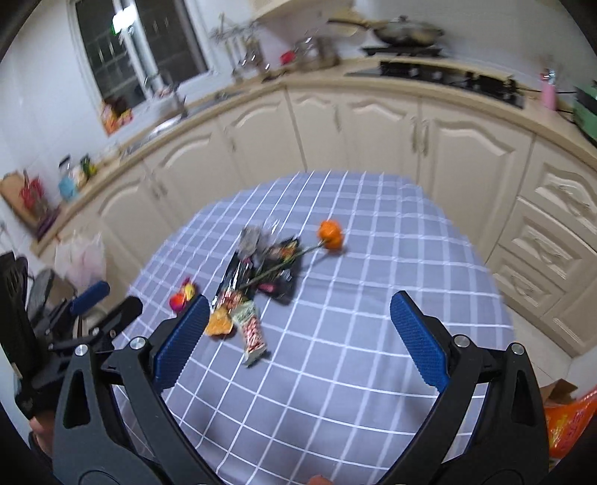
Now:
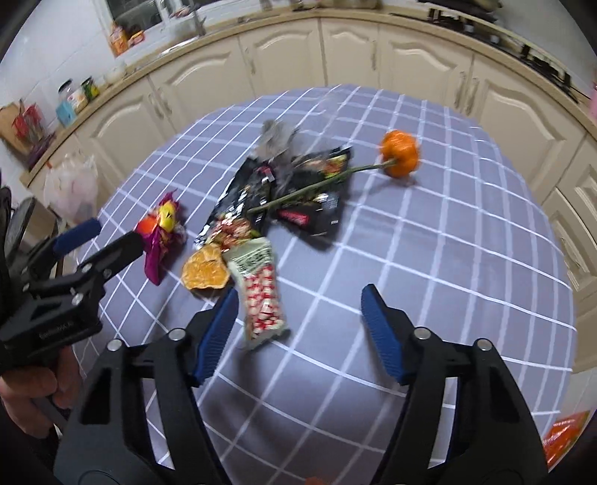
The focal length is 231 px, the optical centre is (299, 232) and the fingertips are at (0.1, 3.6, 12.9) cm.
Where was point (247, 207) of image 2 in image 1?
[239, 284]
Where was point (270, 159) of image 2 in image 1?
[248, 254]
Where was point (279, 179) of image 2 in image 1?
[256, 264]
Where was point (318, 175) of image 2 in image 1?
[279, 260]
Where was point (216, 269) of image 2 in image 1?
[225, 322]
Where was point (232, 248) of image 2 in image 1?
[233, 309]
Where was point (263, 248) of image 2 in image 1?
[251, 307]
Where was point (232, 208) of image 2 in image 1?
[230, 285]
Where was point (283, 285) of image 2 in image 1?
[264, 327]
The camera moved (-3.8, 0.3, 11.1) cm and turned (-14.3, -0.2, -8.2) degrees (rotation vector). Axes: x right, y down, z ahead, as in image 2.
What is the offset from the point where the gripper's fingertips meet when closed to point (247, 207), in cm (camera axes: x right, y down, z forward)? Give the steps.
In image 1: (239, 284)
Lens distortion: too large to triangulate
Estimated depth ≈ 17.0 cm
Right of the camera = (x − centre x) × depth / focal length = (247 − 299) × 17.0 / 231 = -3.8 cm
Down from the camera = (y − centre y) × depth / focal length = (207 − 232) × 17.0 / 231 = -1.8 cm
From the fingertips = (right, down, depth) − fingertips = (-3.8, -1.8, 17.0) − (0.1, 3.6, 12.9) = (-3.9, -5.4, 4.1) cm
Between the fingers? no
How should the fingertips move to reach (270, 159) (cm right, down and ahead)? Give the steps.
In image 1: (248, 254)
Lens distortion: too large to triangulate
Estimated depth ≈ 15.9 cm
Right of the camera ≈ -2.1 cm
Down from the camera ≈ -5.3 cm
From the fingertips = (right, down, depth) − fingertips = (-2.1, -5.3, 15.9) − (0.1, 3.6, 12.9) = (-2.2, -8.9, 3.0) cm
Between the fingers? no
